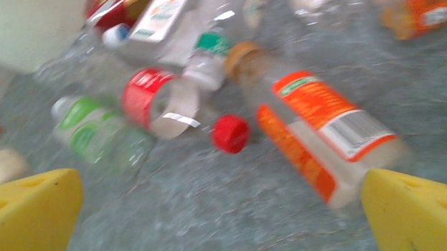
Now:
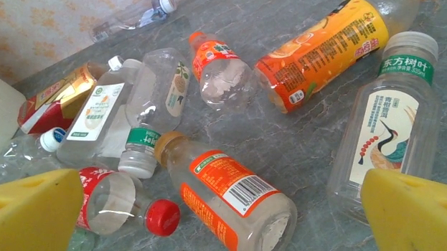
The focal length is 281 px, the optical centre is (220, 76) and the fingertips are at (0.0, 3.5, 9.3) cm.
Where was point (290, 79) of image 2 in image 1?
out of view
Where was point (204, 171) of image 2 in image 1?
[293, 95]
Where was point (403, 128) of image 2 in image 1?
out of view
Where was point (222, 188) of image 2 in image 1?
[319, 120]
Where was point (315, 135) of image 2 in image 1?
[440, 74]
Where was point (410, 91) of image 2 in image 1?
out of view
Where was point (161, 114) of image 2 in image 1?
[236, 22]
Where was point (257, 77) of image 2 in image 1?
out of view
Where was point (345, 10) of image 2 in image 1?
out of view
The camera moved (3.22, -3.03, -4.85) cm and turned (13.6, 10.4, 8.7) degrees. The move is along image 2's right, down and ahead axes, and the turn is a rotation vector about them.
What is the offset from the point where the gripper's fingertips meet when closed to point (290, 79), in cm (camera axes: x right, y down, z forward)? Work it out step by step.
Match in image 1: out of view, so can't triangulate
Depth by eye: about 26.2 cm
Right of the camera = (x - centre x) * depth / focal length = (290 - 220) * 26.2 / 281 = 6.5 cm
Down from the camera = (y - centre y) * depth / focal length = (79 - 76) * 26.2 / 281 = 0.3 cm
From the fingertips = (right, down, depth) - fingertips = (6.5, 0.3, 26.2) - (0.0, 3.5, 9.3) = (6.5, -3.2, 16.9) cm
Between the fingers? no
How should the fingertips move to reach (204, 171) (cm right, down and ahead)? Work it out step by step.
Match in image 1: (293, 95)
Lens distortion: small
Corrected for the turn = (293, 95) rotated by (-13.6, -10.4, -8.7) degrees = (249, 155)
Disparity in x = 249 - 204 = 45 px
Pixels from centre = 249 - 220 = 29 px
Depth = (focal length * move right - pixels from centre * move ahead) / disparity = (281 * 3.22 - 29 * (-4.85)) / 45 = (904.82 - (-140.65)) / 45 = 1045.47 / 45 = 23.2 cm
Right of the camera = (x - centre x) * depth / focal length = (204 - 220) * 23.2 / 281 = -1.3 cm
Down from the camera = (y - centre y) * depth / focal length = (171 - 76) * 23.2 / 281 = 7.8 cm
From the fingertips = (right, down, depth) - fingertips = (-1.3, 7.8, 23.2) - (0.0, 3.5, 9.3) = (-1.3, 4.3, 13.9) cm
Between the fingers? no
